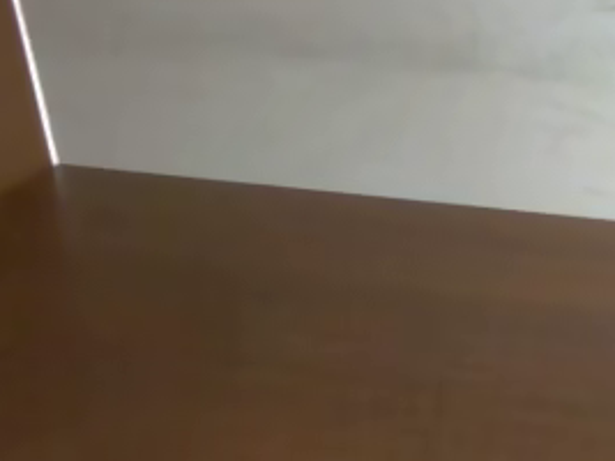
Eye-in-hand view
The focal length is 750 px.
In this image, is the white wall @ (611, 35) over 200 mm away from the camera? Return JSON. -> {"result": true}
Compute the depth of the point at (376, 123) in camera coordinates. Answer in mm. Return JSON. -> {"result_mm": 653}
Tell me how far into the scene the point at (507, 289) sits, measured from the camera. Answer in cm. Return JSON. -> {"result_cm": 51}
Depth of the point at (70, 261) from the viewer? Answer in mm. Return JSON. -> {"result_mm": 605}
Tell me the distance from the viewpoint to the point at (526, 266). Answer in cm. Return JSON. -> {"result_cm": 53}
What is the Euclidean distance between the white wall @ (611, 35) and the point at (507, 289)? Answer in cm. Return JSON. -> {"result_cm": 21}
